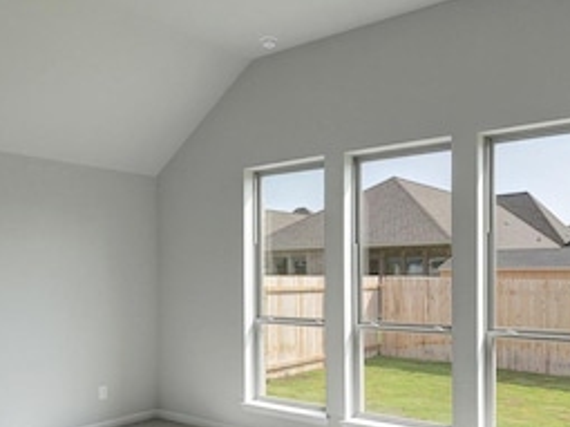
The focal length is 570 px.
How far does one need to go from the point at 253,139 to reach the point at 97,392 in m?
2.65

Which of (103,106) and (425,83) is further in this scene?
(103,106)

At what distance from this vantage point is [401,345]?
414cm

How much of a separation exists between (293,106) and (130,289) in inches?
91.7

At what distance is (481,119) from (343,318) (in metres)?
1.74

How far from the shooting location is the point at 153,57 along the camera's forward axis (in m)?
4.56

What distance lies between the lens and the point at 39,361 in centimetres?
480

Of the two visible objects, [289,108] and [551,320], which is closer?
[551,320]

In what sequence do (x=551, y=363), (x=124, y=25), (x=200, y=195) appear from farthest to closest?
1. (x=200, y=195)
2. (x=124, y=25)
3. (x=551, y=363)

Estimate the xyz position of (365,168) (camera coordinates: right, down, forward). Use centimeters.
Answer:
(63, -33, 445)

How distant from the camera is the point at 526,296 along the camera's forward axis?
358 centimetres

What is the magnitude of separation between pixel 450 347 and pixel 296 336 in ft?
4.75

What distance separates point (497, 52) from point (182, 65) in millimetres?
2405

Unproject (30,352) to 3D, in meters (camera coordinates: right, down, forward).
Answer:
(-2.09, 1.16, 4.76)

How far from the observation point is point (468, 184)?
12.4 ft

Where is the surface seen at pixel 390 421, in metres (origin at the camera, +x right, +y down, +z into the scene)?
(0.79, 1.56, 4.11)

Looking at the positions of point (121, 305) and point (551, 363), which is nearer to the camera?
point (551, 363)

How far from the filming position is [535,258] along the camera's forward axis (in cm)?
358

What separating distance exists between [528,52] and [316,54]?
162 cm

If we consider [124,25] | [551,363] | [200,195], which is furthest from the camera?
[200,195]

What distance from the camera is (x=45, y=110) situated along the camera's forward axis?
4579 millimetres

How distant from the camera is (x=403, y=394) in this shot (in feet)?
13.5

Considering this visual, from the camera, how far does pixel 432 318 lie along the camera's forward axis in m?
3.98
